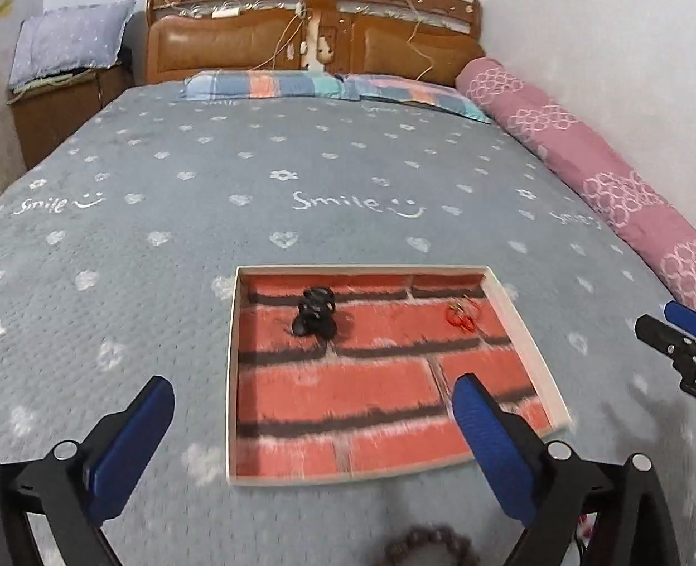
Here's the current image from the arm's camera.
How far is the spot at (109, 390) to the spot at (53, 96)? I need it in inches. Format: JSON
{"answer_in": 65.6}
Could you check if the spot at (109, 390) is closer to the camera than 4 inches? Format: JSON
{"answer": false}
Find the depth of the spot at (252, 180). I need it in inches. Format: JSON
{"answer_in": 24.5}
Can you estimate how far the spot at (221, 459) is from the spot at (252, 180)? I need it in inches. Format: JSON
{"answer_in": 20.3}
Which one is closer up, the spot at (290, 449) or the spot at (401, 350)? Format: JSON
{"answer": "spot at (290, 449)"}
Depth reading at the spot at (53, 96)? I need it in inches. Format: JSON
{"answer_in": 39.0}
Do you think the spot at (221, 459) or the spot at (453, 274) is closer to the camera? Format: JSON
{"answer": "spot at (221, 459)"}
